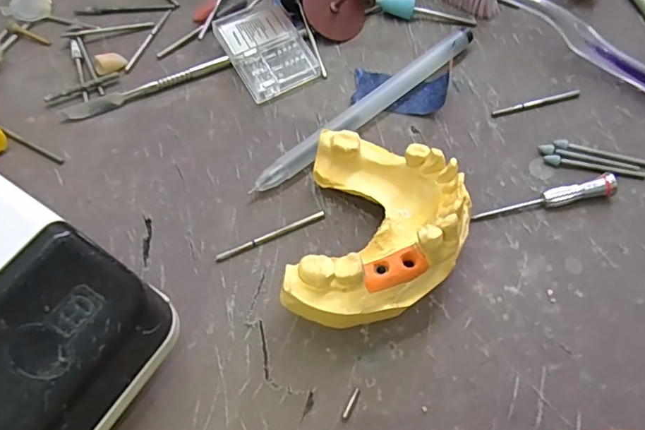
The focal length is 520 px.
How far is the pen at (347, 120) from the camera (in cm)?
22.7
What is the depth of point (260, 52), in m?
0.234
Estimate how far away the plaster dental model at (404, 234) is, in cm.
18.0
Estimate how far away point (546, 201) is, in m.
0.201
